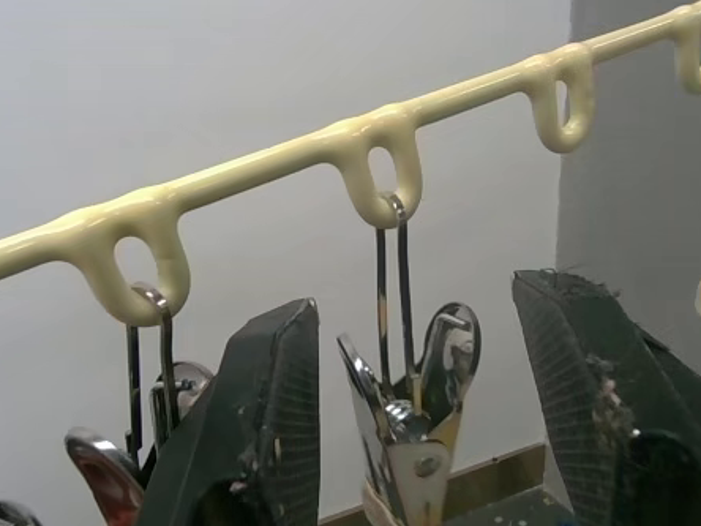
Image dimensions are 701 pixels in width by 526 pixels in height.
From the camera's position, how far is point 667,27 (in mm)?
155

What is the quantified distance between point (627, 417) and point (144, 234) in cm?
8.5

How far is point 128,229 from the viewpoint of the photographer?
11.1cm

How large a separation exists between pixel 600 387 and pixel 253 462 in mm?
40

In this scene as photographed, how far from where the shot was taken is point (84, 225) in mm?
108

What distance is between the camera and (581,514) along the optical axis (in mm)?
76

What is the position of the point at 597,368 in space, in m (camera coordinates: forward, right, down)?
(0.071, 0.029, 0.012)

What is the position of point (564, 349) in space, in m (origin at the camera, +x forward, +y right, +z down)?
(0.079, 0.027, 0.011)

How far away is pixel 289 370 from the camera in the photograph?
84 mm

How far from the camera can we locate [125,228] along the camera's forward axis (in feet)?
0.363

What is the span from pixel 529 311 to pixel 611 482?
0.035 metres

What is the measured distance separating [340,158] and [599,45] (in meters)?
0.075

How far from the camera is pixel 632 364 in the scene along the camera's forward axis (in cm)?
7.1

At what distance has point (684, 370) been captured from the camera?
0.071 metres

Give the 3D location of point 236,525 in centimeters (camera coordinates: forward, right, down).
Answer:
(6.7, -1.2, 2.8)

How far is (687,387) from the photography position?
69 millimetres
